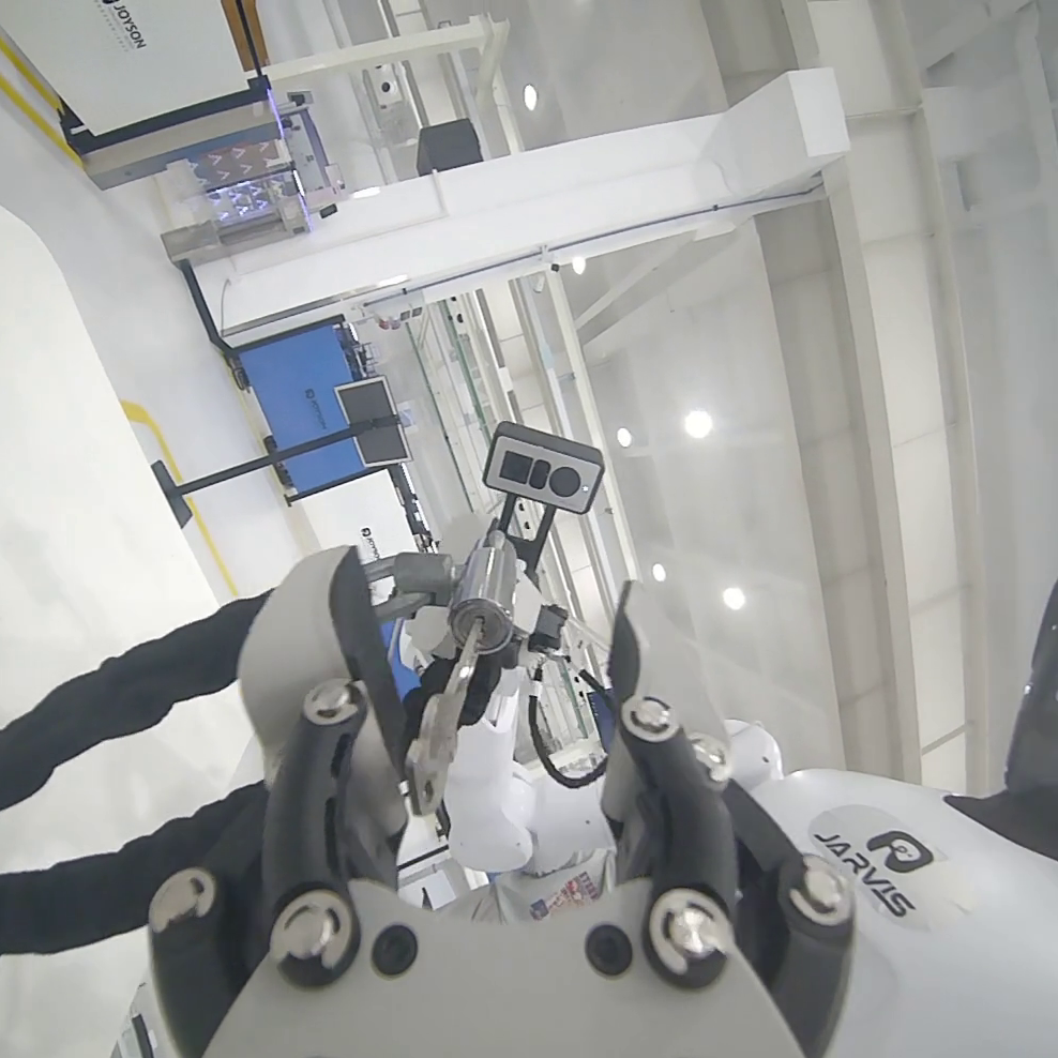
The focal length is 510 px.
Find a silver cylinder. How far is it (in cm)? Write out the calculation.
Location: (485, 590)
Edges: (456, 589), (514, 594)
Size in the image = sqrt((514 - 456)**2 + (594 - 589)**2) = 58 px
Actual size ~ 1.7 cm
Depth = focal length * actual size / size in the image = 510 * 1.7 / 58 = 14.9 cm
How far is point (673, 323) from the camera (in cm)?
473.0
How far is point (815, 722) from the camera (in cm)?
509.2
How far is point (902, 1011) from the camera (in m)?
0.24
